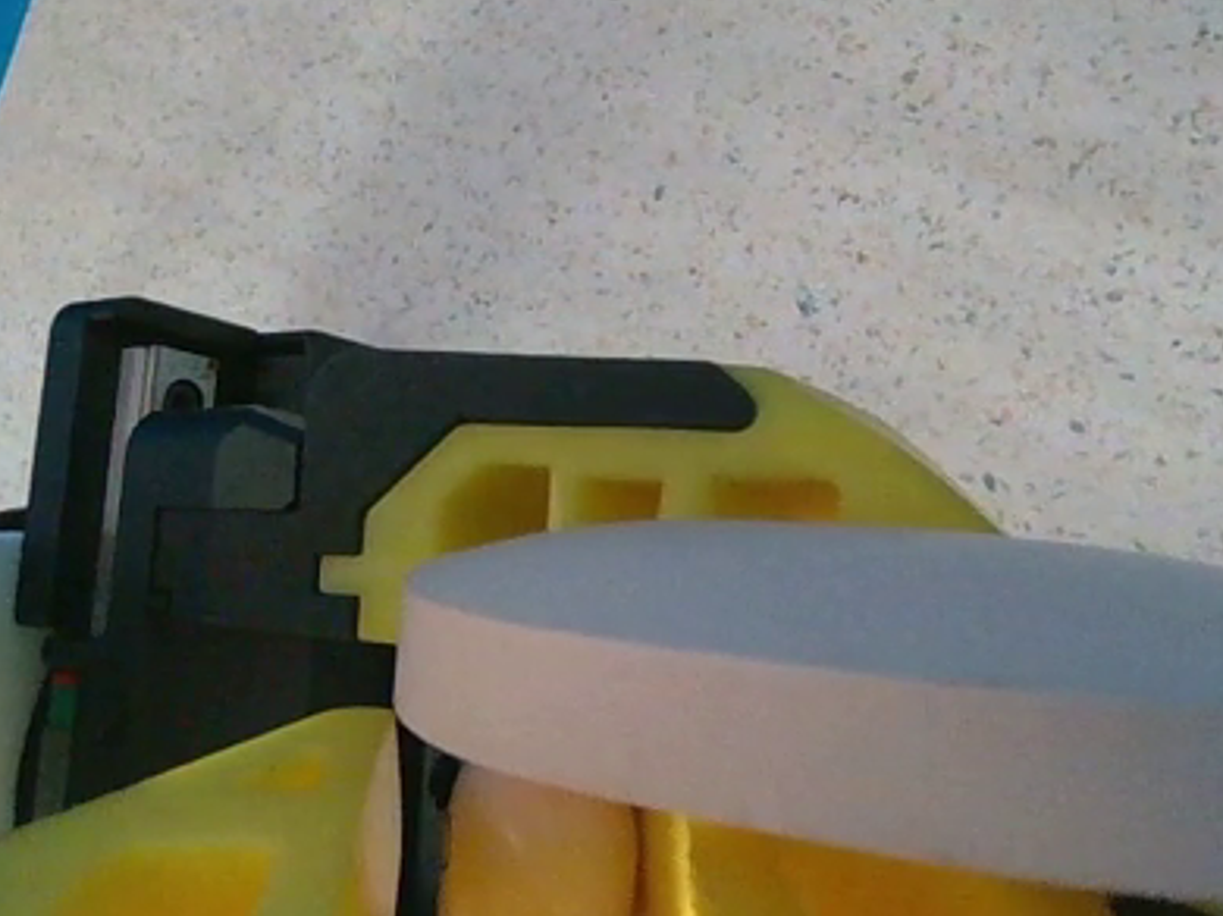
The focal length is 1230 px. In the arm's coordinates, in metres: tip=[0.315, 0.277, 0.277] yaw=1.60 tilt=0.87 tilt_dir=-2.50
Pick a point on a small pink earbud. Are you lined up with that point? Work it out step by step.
Small pink earbud: pixel (544, 911)
Spot straight below the gripper: (518, 769)
Error right in the picture ≈ 0.004 m
Error up in the picture ≈ -0.008 m
Picture right, in the arm's axes = (cos(yaw), sin(yaw)) = (cos(1.60), sin(1.60)) = (-0.029, 1.000)
Picture up, in the arm's axes = (-sin(yaw), cos(yaw)) = (-1.000, -0.029)
Move = error right × picture right + error up × picture up = 0.004 × (-0.029, 1.000) + (-0.008) × (-1.000, -0.029) = (0.008, 0.004) m
Target = tip + move = (0.315, 0.277) + (0.008, 0.004) = (0.323, 0.281) m
Distance to move = √(0.008² + 0.004²) = 0.009 m
Lined up (within 0.02 m)? 0.009 < 0.02, so yes
